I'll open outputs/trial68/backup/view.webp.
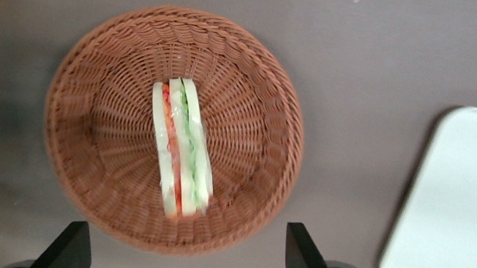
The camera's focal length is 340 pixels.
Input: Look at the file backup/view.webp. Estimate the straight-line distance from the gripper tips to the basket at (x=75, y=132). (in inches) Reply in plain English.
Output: 11.7 in away.
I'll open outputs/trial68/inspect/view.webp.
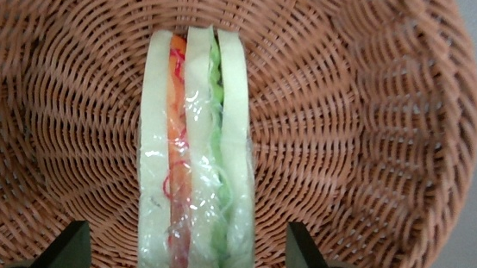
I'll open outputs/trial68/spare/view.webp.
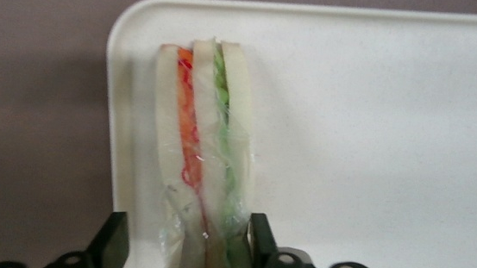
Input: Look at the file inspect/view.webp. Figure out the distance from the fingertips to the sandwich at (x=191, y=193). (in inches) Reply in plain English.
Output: About 1.3 in from the sandwich at (x=191, y=193).
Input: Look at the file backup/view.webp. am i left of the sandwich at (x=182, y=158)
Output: No.
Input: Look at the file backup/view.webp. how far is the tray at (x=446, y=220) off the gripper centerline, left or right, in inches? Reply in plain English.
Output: 12.5 in right or so.
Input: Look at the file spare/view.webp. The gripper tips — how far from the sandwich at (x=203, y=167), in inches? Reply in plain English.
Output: That's about 1.4 in.
